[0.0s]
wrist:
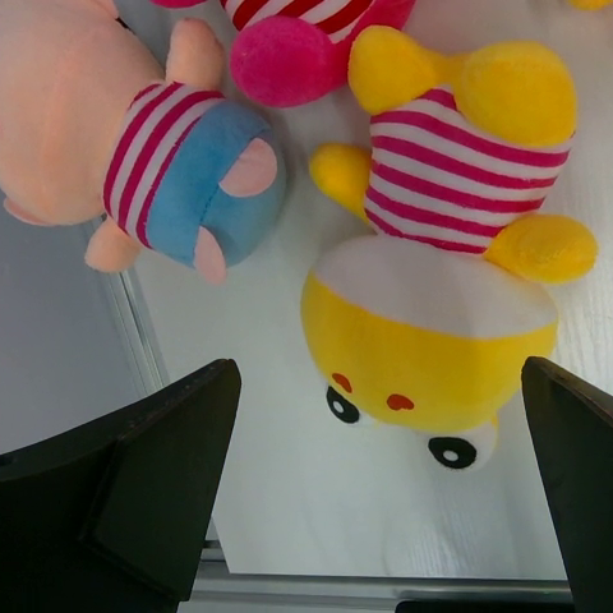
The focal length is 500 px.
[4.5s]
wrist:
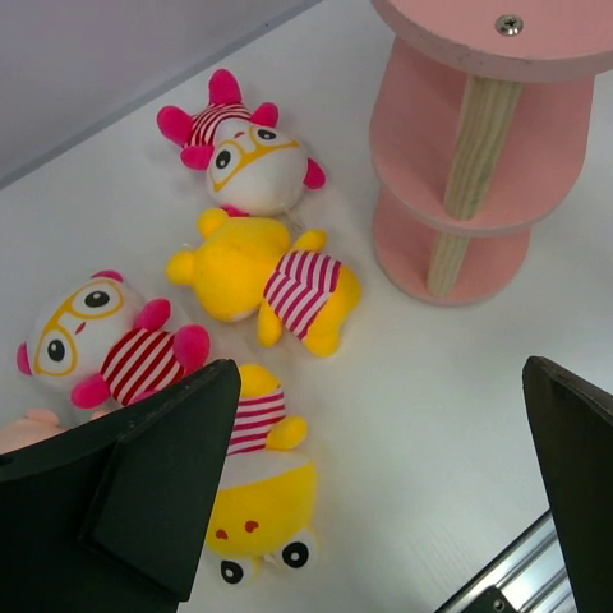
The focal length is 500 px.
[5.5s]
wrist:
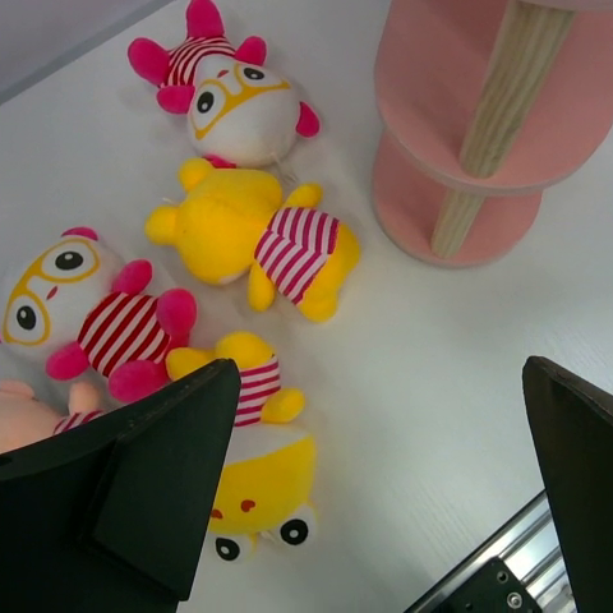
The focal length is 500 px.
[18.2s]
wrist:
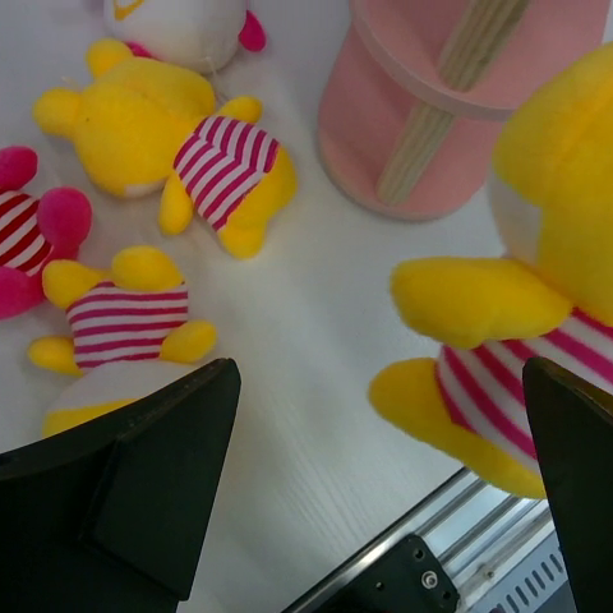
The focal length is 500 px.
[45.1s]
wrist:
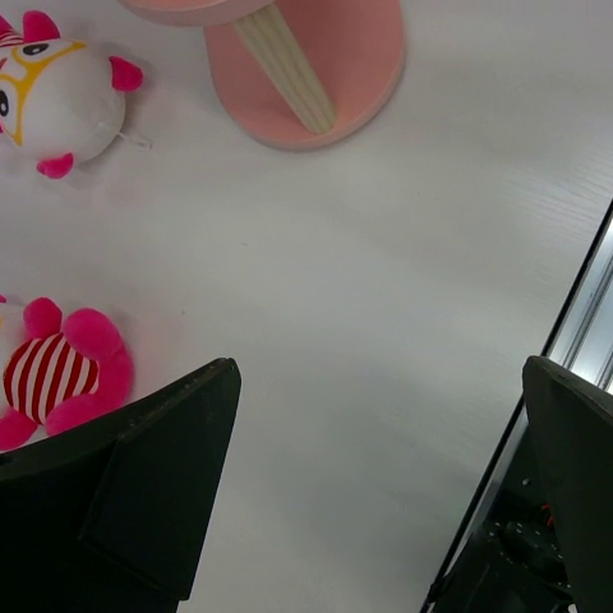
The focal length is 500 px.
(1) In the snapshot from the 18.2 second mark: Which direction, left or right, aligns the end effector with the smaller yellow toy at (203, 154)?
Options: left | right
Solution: left
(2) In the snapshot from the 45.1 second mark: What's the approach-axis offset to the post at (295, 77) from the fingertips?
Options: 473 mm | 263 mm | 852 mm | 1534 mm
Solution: 263 mm
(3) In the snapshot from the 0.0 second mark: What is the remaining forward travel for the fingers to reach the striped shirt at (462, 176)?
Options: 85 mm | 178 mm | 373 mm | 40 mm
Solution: 85 mm
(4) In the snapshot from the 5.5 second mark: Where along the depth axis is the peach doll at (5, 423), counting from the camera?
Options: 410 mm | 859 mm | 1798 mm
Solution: 410 mm
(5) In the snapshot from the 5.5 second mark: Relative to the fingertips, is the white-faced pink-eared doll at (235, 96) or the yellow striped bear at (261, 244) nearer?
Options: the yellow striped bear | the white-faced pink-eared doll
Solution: the yellow striped bear
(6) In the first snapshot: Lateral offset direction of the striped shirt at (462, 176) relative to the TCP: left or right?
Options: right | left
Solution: right
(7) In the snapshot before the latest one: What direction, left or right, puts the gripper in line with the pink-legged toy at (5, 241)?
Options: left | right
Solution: left
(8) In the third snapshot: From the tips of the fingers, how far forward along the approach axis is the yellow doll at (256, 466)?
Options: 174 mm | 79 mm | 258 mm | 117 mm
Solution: 79 mm
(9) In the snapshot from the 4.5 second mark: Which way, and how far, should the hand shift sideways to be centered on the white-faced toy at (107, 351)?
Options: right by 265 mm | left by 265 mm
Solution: left by 265 mm
